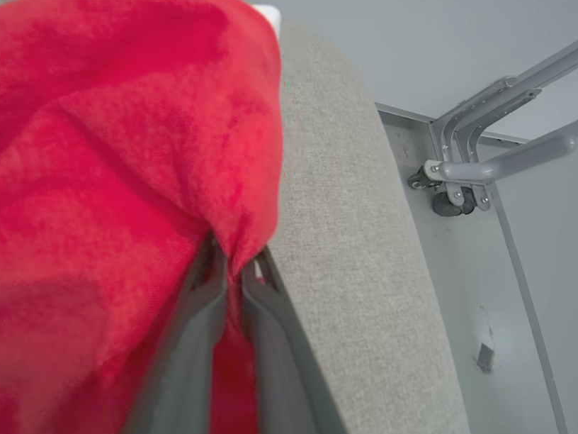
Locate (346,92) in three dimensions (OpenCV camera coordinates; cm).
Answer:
(3.8, -8.5, 24.4)

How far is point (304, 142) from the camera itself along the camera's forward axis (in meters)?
0.203

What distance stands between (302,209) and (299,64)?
0.105 m

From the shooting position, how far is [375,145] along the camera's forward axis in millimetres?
240

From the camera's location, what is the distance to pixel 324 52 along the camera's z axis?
249 mm

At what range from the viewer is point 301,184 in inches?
7.50

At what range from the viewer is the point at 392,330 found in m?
0.186

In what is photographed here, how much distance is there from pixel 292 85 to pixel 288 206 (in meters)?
0.083

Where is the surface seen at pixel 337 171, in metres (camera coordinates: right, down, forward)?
(0.028, -0.027, 0.210)

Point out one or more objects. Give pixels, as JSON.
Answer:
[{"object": "caster", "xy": [447, 205]}, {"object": "garment", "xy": [35, 215]}]

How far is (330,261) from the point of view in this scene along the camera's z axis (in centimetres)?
18.5

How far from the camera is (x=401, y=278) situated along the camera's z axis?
206 mm

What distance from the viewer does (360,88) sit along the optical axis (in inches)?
10.20

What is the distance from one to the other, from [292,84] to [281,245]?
10.6 cm

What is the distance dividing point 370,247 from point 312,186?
0.049 m
